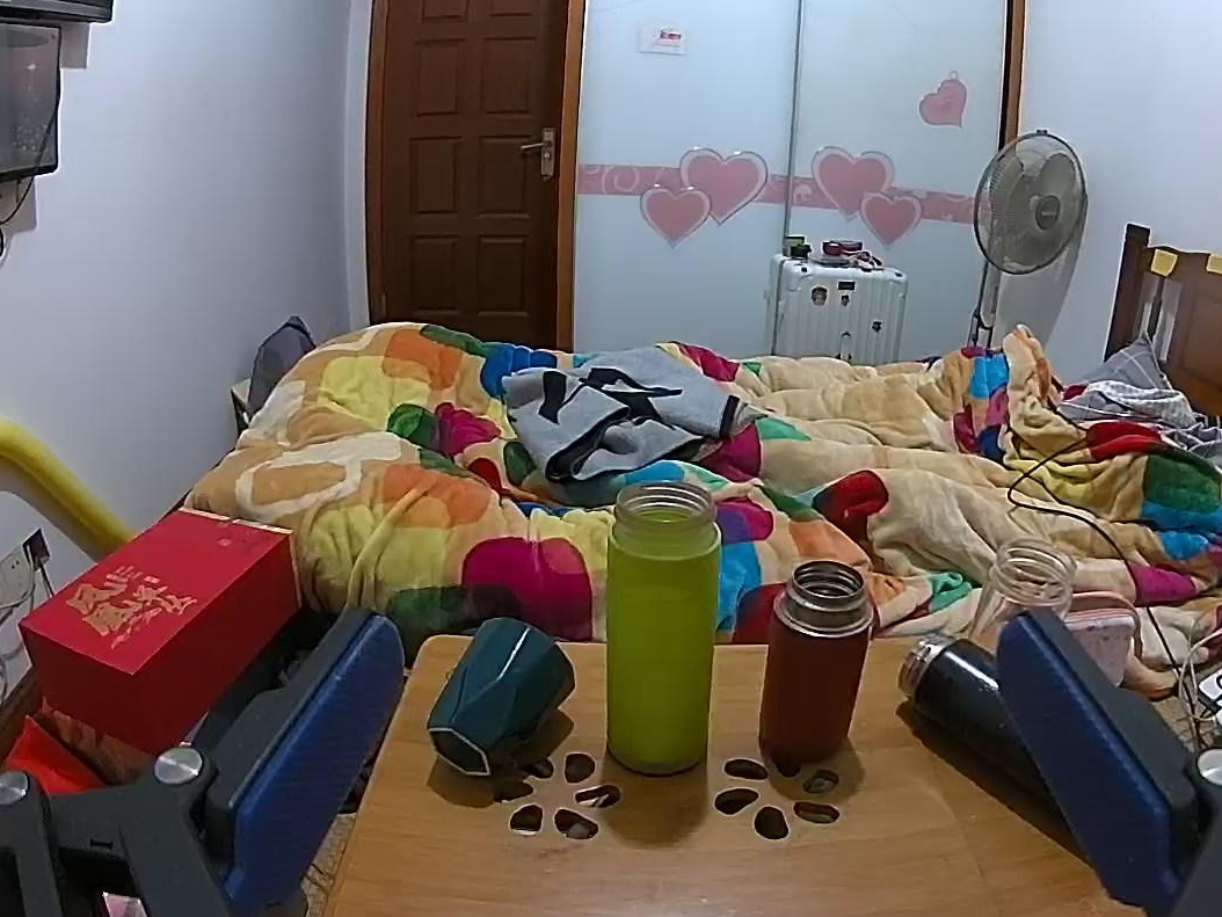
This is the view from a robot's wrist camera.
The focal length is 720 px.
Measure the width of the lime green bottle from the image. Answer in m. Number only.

0.059

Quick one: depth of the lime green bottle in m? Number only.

0.360

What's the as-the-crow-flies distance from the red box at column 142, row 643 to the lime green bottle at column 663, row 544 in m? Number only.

0.436

